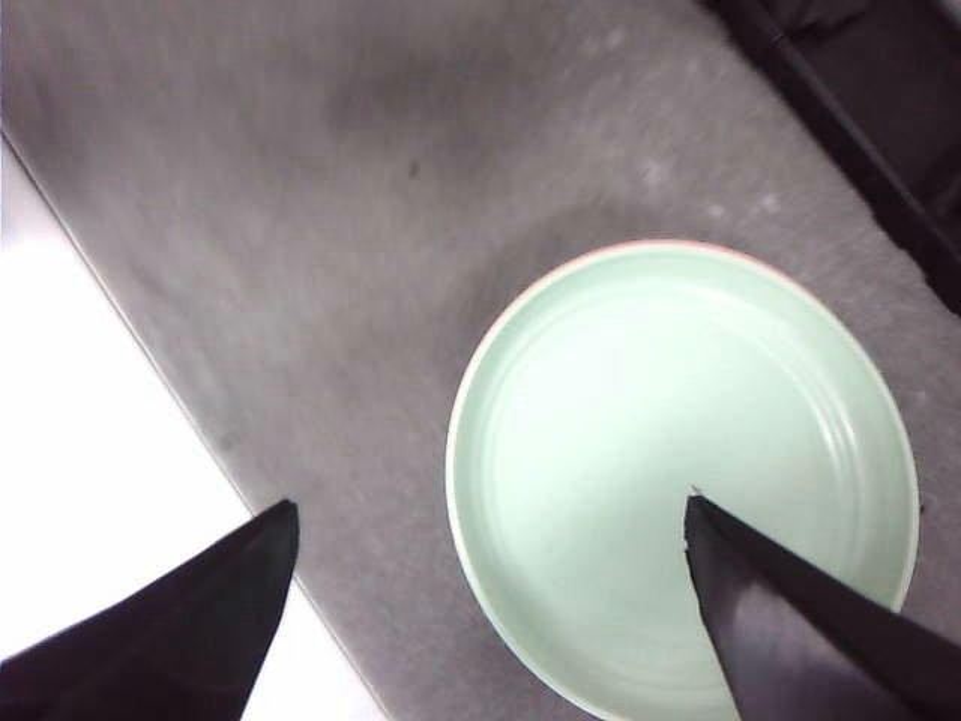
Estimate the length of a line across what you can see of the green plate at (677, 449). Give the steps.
Real span: about 20.2 cm
Edges: (482, 608), (860, 346)
Span in pixels = sqrt((860 - 482)^2 + (608 - 346)^2) = 460 px
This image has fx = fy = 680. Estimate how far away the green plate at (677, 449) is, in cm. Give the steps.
Distance = focal length * real span / span in pixels = 680 * 20.2 / 460 = 29.9 cm
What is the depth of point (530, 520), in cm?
29.9
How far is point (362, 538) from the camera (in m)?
0.30
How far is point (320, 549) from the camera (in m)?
0.30
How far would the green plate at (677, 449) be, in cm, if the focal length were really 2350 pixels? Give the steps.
Distance = focal length * real span / span in pixels = 2350 * 20.2 / 460 = 103.2 cm
